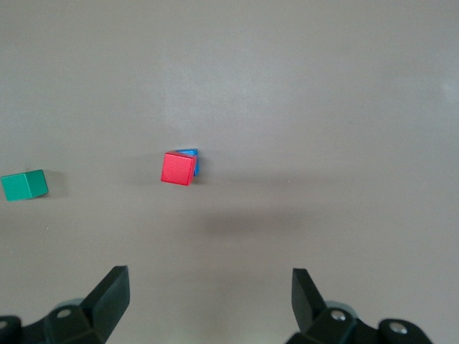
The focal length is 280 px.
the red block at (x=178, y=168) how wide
Approx. 5.3 centimeters
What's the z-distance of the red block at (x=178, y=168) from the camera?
Approx. 46.1 centimeters
